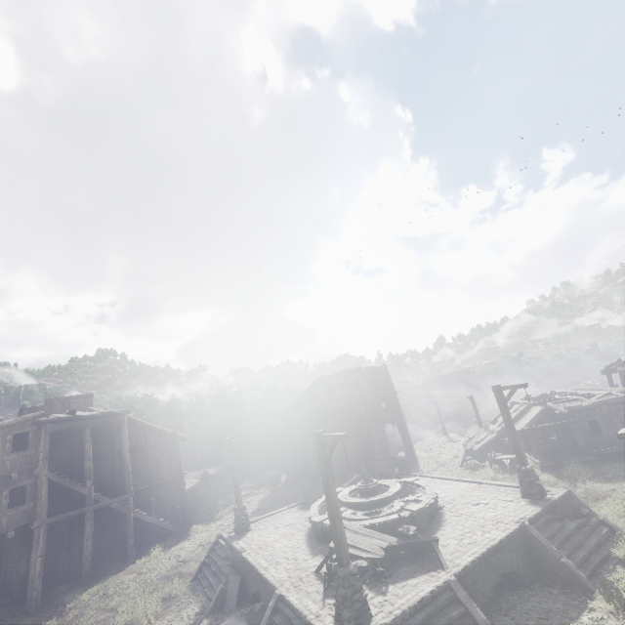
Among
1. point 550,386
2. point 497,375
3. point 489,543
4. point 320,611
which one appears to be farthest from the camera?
point 497,375

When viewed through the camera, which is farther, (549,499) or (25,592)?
(25,592)

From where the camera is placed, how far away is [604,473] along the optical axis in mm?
18453

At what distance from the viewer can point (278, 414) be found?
4228 centimetres

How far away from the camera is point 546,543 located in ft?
35.4

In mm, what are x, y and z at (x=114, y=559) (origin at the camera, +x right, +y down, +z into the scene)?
(-12518, 15609, 19781)

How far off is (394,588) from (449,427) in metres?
58.8

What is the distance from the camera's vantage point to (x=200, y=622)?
39.9ft

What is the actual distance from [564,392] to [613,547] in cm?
2259

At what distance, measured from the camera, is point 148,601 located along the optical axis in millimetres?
14398

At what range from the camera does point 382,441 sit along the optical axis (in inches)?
1179

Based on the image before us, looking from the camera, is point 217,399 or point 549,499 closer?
point 549,499

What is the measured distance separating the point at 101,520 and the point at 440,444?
3492cm

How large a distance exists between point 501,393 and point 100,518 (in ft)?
85.4

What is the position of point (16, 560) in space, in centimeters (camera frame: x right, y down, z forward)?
(-1666, 1391, 1756)

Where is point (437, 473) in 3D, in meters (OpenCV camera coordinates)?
(10.00, 12.80, 24.91)

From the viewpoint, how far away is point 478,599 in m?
9.34

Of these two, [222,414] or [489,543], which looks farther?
[222,414]

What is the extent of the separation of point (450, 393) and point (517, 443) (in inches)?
2211

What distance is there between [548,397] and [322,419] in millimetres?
23172

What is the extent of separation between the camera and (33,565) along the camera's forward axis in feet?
53.7

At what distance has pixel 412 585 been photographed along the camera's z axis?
9297 millimetres

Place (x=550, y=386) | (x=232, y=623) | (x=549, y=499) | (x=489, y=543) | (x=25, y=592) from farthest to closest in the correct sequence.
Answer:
1. (x=550, y=386)
2. (x=25, y=592)
3. (x=549, y=499)
4. (x=232, y=623)
5. (x=489, y=543)
